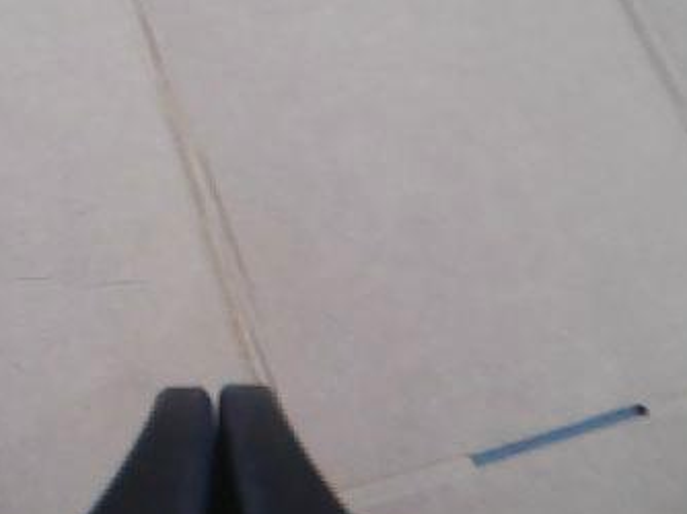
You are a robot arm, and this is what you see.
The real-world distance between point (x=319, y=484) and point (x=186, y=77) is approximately 28.2 cm.
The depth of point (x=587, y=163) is 36.5 cm.
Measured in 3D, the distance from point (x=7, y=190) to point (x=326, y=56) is 12.3 cm.
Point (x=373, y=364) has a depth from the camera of 33.8 cm.
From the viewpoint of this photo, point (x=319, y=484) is 9.5 cm away.
